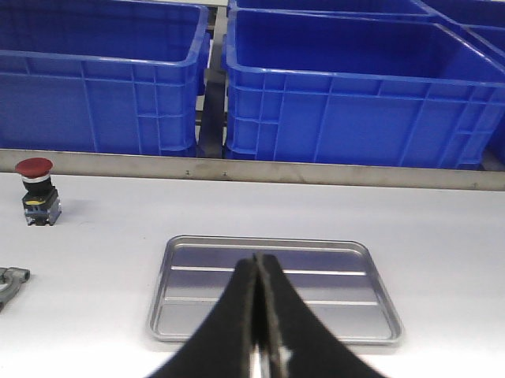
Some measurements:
Operator: Determine whether the silver-grey metal tray located at (334, 275) is within 70 cm of the end-effector fingertips. Answer yes or no.
Robot: yes
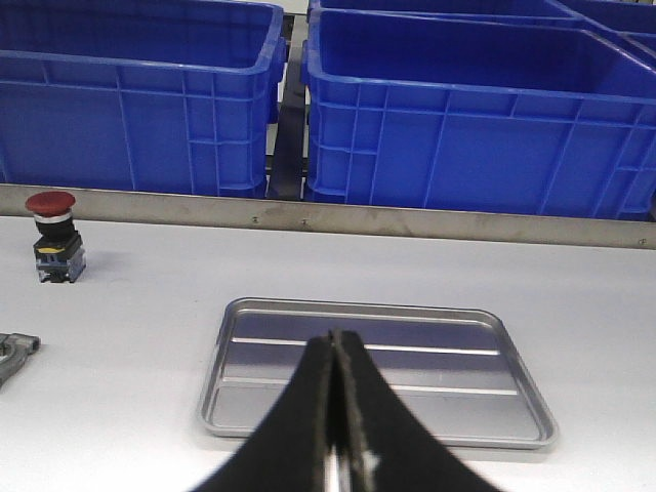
Operator: Determine whether the silver-grey metal tray located at (452, 363) is within 54 cm of the end-effector fingertips. Answer yes or no.
Robot: yes
